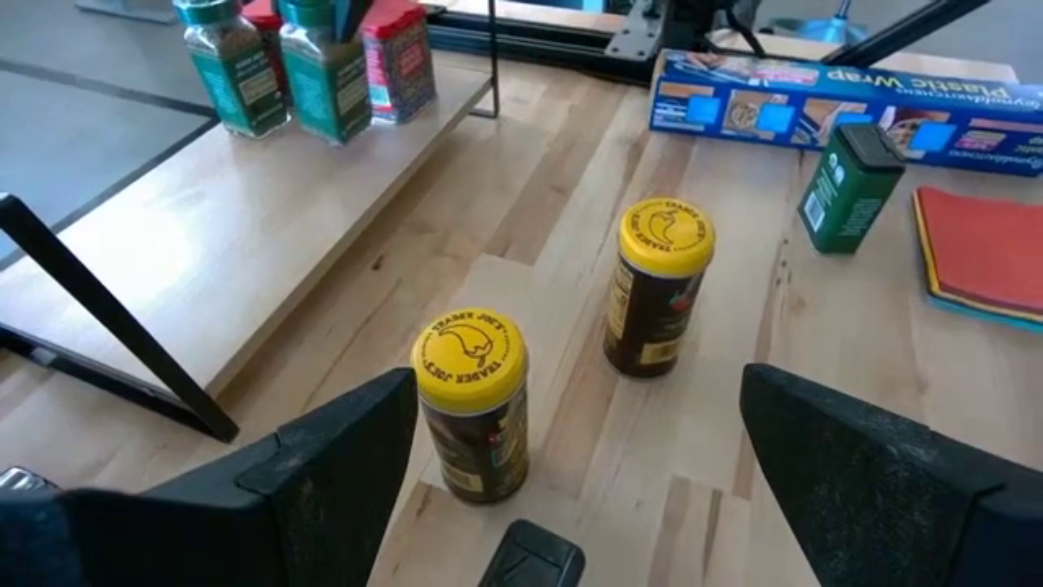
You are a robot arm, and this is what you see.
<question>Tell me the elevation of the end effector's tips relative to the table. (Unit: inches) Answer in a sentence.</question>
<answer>The tips are 7.5 inches up.</answer>
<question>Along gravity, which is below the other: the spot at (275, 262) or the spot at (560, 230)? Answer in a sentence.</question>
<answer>The spot at (560, 230) is lower.</answer>
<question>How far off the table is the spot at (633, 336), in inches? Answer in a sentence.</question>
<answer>It's 1.7 inches up.</answer>
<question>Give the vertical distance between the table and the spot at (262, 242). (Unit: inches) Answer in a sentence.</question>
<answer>It's 1.7 inches up.</answer>
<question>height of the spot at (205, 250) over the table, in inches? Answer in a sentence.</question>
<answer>It's 1.7 inches up.</answer>
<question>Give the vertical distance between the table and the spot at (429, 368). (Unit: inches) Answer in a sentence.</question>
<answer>It's 4.3 inches up.</answer>
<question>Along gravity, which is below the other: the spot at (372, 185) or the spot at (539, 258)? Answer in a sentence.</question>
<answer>The spot at (539, 258) is lower.</answer>
